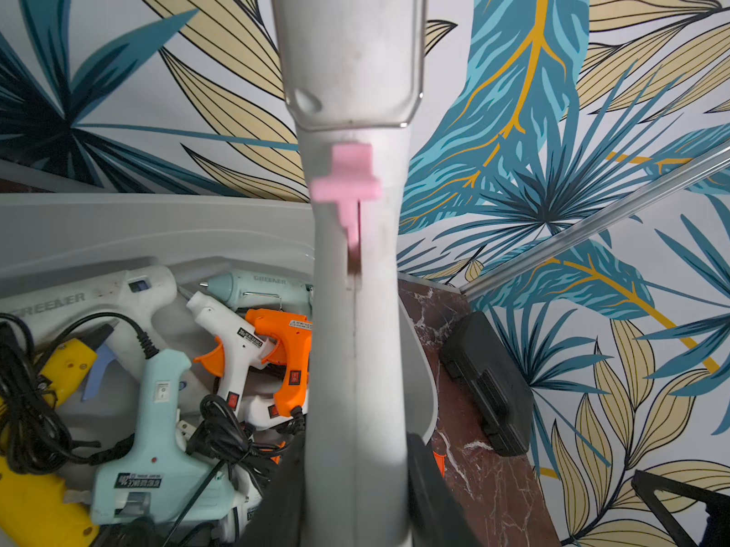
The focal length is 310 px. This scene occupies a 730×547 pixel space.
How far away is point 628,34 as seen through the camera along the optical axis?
1.215 ft

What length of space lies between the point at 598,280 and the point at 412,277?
0.422 metres

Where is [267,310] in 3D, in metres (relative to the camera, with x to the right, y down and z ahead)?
(-0.114, 0.041, 0.355)

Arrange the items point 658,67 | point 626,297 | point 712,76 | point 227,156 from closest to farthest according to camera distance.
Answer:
point 227,156 < point 658,67 < point 712,76 < point 626,297

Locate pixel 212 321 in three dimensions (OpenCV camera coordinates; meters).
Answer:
(-0.154, 0.045, 0.304)

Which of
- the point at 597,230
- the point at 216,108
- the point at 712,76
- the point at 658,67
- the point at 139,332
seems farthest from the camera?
the point at 597,230

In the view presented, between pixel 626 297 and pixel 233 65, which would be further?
pixel 626 297

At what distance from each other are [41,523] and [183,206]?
9.24 inches

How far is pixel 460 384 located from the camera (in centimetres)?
65.1

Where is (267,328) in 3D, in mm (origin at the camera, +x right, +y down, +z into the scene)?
(-109, 57, 337)

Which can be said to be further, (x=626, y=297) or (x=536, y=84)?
(x=626, y=297)

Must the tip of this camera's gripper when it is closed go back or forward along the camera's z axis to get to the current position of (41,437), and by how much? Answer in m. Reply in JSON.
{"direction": "forward", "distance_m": 0.094}

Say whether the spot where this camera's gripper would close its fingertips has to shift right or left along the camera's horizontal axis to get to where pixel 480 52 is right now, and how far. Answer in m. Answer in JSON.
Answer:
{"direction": "right", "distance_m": 0.128}

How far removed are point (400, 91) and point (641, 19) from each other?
1.555ft

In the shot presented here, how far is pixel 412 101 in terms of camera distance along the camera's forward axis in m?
0.078

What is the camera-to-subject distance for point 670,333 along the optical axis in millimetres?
625

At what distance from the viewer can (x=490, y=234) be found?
0.699 meters

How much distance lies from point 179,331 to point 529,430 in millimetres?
670

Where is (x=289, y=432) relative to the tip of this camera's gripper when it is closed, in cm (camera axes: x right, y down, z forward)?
(-7.2, 9.6, 20.2)

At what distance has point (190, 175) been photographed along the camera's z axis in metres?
0.363

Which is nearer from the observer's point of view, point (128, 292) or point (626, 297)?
point (128, 292)

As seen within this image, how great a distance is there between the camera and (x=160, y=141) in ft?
1.053

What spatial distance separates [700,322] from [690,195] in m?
0.239

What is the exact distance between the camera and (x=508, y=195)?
0.589m

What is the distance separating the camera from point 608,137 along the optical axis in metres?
0.519

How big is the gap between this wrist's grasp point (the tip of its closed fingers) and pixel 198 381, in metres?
0.247

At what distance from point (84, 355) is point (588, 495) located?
2.995 feet
